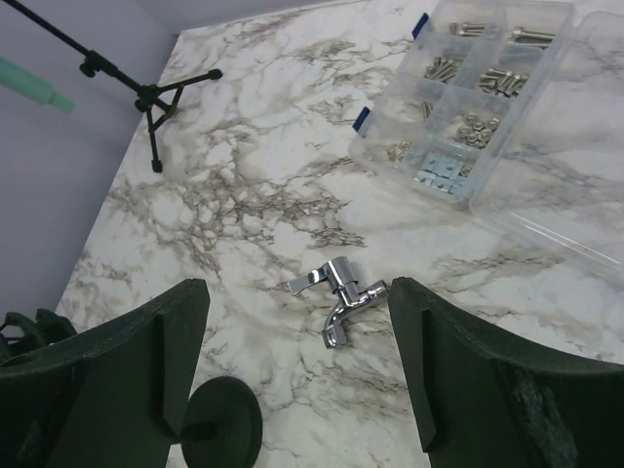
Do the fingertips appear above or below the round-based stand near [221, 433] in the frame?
above
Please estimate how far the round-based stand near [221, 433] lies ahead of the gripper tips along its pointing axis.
approximately 0.8 inches
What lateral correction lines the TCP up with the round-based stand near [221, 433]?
3.6 inches left
